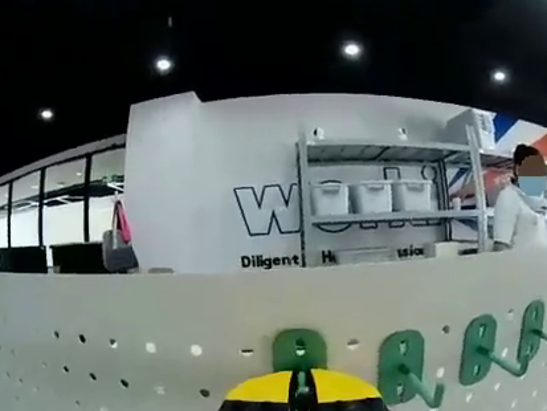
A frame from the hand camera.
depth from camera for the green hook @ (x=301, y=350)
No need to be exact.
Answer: Somewhere near 12 cm.
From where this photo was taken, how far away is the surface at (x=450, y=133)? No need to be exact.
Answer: It's roughly 243 cm from the lens.
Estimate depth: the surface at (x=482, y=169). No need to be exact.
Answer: Estimated at 242 cm.
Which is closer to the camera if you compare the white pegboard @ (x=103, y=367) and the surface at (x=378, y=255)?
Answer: The white pegboard @ (x=103, y=367).
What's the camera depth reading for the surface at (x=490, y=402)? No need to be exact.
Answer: Maybe 11 cm.
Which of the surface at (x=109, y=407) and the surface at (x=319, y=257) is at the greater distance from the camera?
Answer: The surface at (x=319, y=257) is more distant.
